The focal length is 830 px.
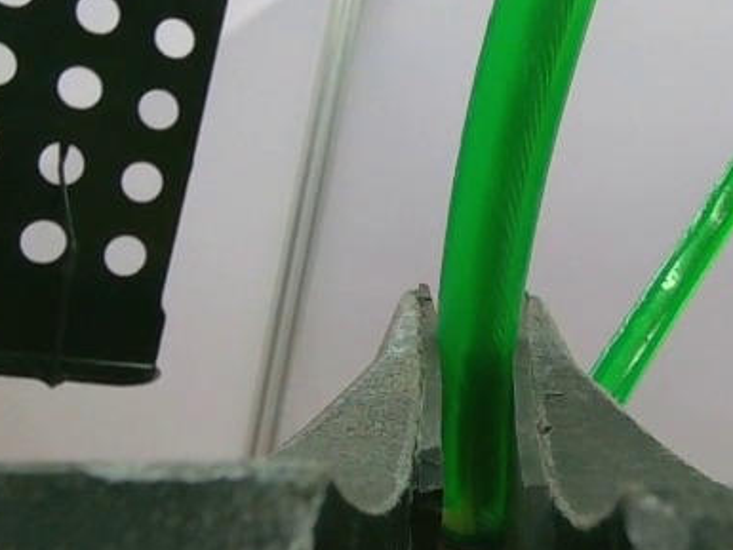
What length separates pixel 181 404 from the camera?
0.974 metres

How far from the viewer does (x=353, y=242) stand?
1051mm

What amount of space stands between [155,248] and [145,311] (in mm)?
36

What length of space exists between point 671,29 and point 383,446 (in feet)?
2.865

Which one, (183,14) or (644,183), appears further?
(644,183)

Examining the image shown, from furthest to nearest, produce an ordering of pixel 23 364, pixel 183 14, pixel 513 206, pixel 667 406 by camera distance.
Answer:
pixel 667 406 > pixel 183 14 > pixel 23 364 > pixel 513 206

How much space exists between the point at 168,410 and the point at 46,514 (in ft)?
3.137

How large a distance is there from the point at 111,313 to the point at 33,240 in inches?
2.22

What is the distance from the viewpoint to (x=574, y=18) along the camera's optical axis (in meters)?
0.093

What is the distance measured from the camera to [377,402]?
0.324 feet

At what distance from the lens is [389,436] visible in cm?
8.8

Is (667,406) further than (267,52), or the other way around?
(267,52)

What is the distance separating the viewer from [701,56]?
823 mm

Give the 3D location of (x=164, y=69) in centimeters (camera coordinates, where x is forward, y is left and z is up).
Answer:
(48.7, 11.4, 11.9)

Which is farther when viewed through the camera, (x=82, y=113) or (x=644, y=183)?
(x=644, y=183)

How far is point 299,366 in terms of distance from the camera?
3.539ft

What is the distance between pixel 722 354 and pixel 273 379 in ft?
1.823

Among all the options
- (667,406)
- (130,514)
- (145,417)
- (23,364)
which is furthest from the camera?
(145,417)

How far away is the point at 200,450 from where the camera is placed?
101.4 cm

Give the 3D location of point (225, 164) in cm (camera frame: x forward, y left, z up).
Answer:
(96.5, 15.6, 12.7)

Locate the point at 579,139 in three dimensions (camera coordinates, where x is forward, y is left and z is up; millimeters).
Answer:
(898, -240, 152)

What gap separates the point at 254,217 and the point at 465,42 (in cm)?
33.3

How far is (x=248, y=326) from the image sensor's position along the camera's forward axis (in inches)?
41.09
